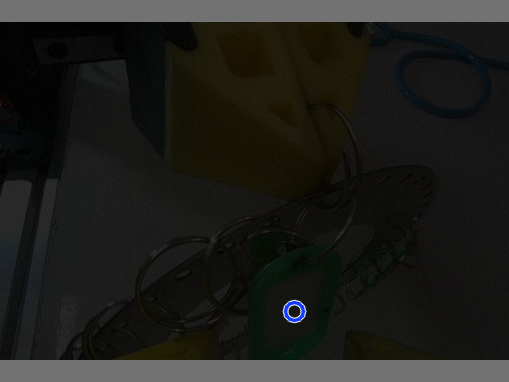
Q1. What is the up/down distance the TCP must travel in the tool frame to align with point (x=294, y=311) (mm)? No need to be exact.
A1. 2 mm up

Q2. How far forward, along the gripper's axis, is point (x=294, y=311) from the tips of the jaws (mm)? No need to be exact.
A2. 11 mm

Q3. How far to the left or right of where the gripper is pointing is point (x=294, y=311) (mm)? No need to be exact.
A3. 3 mm to the right

